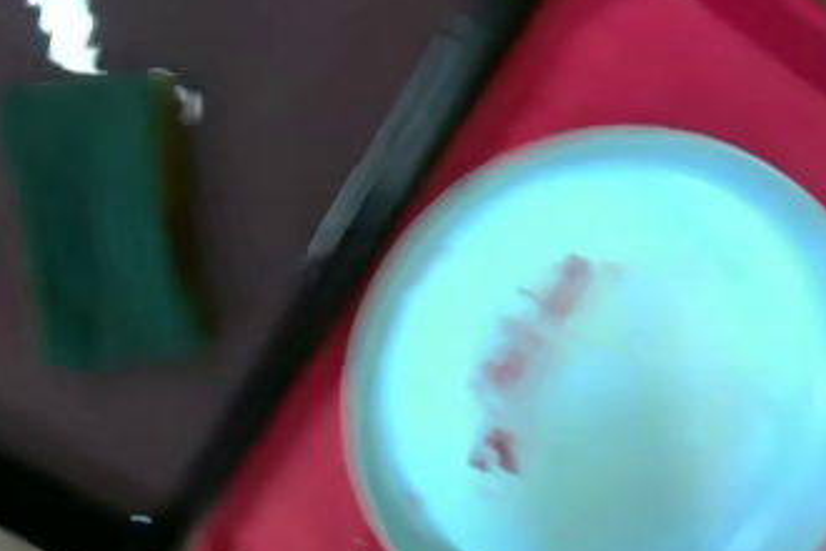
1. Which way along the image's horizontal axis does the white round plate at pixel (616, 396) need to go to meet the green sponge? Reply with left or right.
left
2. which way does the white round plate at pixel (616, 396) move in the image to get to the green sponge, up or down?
up
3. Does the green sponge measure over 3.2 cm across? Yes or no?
yes
